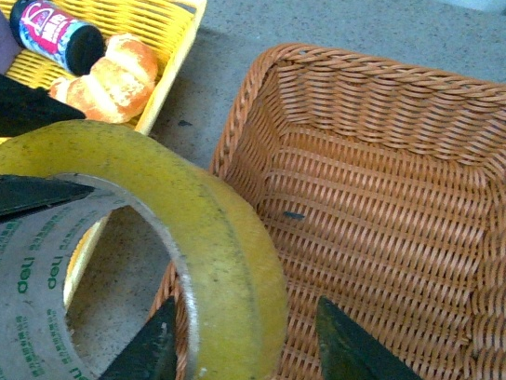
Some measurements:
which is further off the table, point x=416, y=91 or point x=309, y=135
It's point x=416, y=91.
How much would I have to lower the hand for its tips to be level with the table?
The drop is 194 mm.
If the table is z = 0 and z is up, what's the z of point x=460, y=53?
It's 0 mm up.
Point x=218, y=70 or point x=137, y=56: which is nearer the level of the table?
It's point x=218, y=70.
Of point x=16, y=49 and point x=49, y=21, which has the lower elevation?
Point x=16, y=49 is lower.
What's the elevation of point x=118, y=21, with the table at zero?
It's 36 mm up.
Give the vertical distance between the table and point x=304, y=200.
It's 16 mm up.
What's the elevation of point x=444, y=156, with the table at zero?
It's 17 mm up.
